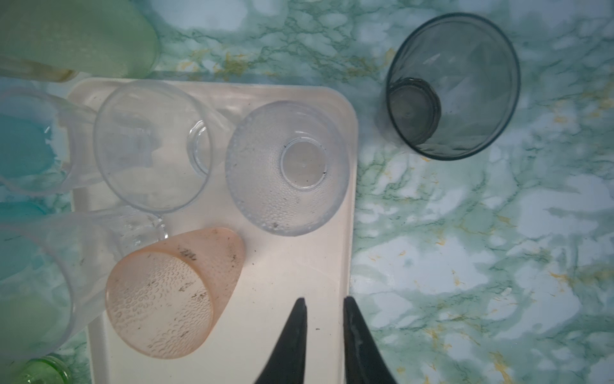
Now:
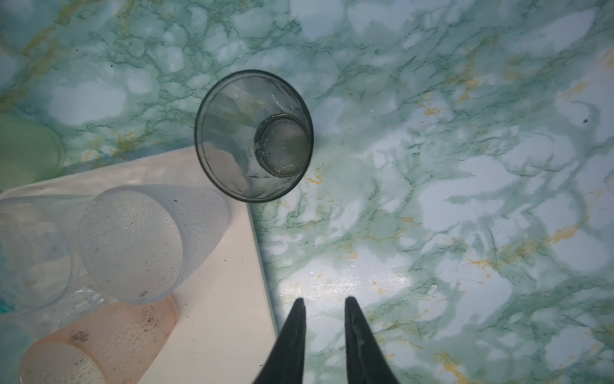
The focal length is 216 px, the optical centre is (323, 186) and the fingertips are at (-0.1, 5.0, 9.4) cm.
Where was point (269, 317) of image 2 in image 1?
[341, 283]
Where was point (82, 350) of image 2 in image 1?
[194, 269]
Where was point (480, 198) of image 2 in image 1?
[578, 216]
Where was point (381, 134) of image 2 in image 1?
[504, 129]
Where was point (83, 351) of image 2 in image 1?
[195, 270]
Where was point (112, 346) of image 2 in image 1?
[216, 273]
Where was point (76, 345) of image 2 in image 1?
[188, 262]
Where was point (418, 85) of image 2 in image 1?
[555, 89]
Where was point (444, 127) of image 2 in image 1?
[567, 138]
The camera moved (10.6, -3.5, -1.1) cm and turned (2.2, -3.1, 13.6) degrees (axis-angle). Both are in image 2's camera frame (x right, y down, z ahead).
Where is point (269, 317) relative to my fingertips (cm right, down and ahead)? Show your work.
Same point in image 1: (341, 283)
Lens distortion: small
Without the rotation = (341, 283) rotated by (-2.2, 3.1, -13.6) degrees = (377, 285)
Shift in x = 377 - 269 = 108 px
Pixels from centre = 377 - 323 = 54 px
Depth = (focal length * move right - pixels from centre * move ahead) / shift = (216 * 10.6 - 54 * (-1.1)) / 108 = (2289.6 - (-59.4)) / 108 = 2349 / 108 = 21.8 cm
Right of the camera ~ -5.5 cm
Down from the camera ~ 12.5 cm
From the fingertips = (right, down, depth) - fingertips = (-5.5, 12.5, 21.8) - (-0.1, 5.0, 9.4) = (-5.4, 7.5, 12.4) cm
Between the fingers? no
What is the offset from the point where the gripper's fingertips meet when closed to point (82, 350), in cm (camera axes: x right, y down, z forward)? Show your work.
Same point in image 1: (194, 269)
Lens distortion: small
Without the rotation = (194, 269) rotated by (-2.2, 3.1, -13.6) degrees = (231, 303)
Shift in x = 231 - 82 = 149 px
Pixels from centre = 231 - 323 = -92 px
Depth = (focal length * move right - pixels from centre * move ahead) / shift = (216 * 10.6 - (-92) * (-1.1)) / 149 = (2289.6 - 101.2) / 149 = 2188.4 / 149 = 14.7 cm
Right of the camera ~ -16.5 cm
Down from the camera ~ 10.4 cm
From the fingertips = (right, down, depth) - fingertips = (-16.5, 10.4, 14.7) - (-0.1, 5.0, 9.4) = (-16.4, 5.4, 5.3) cm
Between the fingers? no
